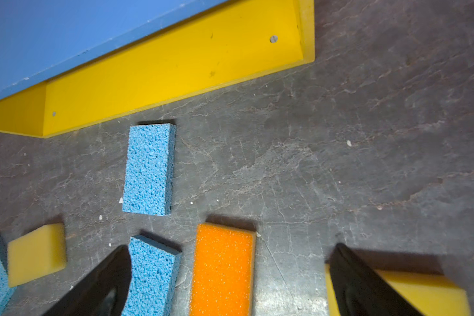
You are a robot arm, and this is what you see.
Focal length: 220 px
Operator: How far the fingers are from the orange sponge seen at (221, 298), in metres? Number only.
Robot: 0.186
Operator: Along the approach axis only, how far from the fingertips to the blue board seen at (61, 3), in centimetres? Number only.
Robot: 20.1
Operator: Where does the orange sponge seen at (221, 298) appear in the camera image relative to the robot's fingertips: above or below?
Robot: below
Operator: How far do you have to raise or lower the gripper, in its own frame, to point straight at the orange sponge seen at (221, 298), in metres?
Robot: 0.169 down
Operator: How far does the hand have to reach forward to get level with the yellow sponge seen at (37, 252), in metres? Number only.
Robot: 0.178
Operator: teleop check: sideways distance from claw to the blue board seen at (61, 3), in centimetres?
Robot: 16.9 to the left
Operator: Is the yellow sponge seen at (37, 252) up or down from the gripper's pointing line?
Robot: down
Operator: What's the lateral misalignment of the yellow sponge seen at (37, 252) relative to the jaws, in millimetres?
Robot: 304 to the left
